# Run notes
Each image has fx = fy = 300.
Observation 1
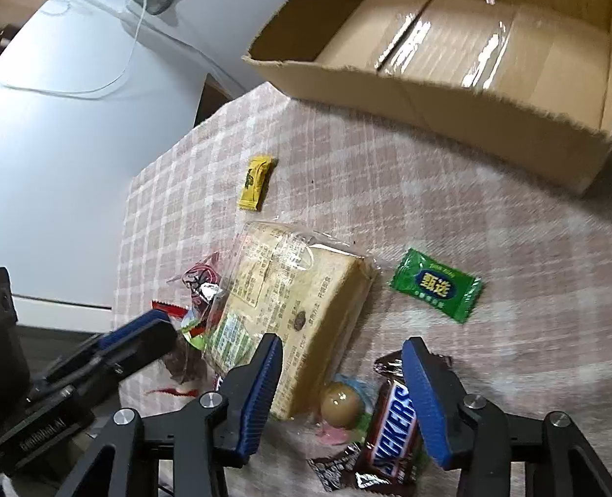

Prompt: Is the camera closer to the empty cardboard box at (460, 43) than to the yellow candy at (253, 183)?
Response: yes

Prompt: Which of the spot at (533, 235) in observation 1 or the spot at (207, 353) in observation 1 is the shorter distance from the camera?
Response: the spot at (533, 235) in observation 1

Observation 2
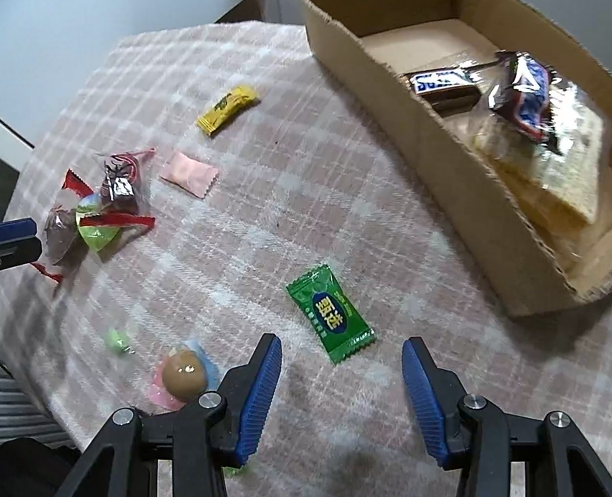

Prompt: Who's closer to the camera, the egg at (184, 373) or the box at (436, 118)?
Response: the box

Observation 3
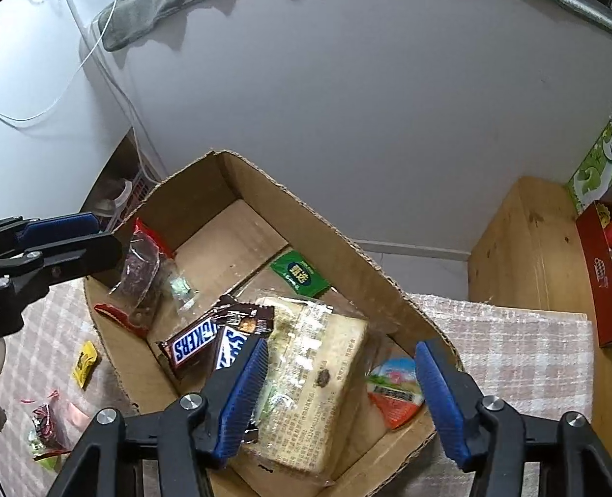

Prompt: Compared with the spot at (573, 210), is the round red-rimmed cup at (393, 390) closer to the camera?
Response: yes

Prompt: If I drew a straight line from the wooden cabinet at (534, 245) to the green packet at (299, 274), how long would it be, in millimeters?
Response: 533 millimeters

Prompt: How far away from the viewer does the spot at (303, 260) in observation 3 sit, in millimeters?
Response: 245 millimeters

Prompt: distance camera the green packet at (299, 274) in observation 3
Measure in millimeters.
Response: 239 millimeters

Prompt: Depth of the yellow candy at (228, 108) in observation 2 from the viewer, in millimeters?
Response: 201 millimeters

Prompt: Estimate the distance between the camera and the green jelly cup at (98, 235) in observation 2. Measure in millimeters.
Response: 181 millimeters

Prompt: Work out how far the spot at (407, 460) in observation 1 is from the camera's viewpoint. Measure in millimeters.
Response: 118 millimeters

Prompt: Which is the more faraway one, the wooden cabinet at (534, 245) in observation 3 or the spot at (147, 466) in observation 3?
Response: the wooden cabinet at (534, 245) in observation 3

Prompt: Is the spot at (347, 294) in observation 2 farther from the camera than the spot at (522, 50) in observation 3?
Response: no

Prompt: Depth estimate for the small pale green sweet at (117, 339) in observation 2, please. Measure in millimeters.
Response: 158 millimeters

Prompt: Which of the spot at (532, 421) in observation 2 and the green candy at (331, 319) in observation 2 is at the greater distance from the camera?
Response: the green candy at (331, 319) in observation 2

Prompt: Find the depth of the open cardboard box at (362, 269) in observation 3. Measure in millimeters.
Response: 185 millimeters

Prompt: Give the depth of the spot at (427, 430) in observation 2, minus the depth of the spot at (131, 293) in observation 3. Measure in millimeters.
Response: -143 millimeters

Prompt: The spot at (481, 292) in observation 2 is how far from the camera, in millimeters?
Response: 141 millimeters

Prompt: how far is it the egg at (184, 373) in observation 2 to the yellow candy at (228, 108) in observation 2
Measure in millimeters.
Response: 177 millimeters

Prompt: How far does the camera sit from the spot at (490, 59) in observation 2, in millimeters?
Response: 184 millimeters

